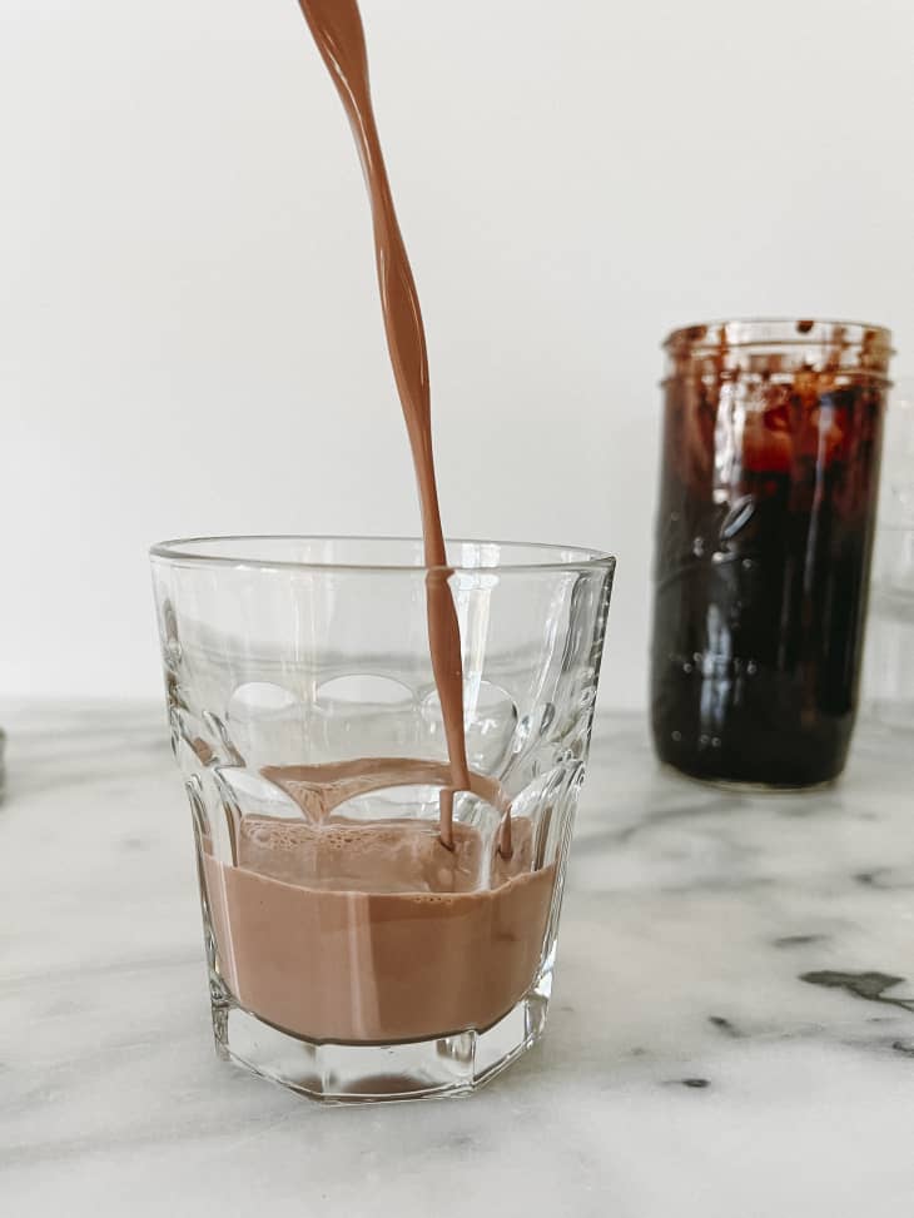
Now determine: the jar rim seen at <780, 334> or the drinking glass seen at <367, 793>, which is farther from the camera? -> jar rim
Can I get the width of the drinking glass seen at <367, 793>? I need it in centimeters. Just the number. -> 8.0
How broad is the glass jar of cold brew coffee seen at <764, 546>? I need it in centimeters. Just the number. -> 7.0
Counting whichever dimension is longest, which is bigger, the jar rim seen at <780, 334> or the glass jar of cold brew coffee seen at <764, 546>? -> glass jar of cold brew coffee
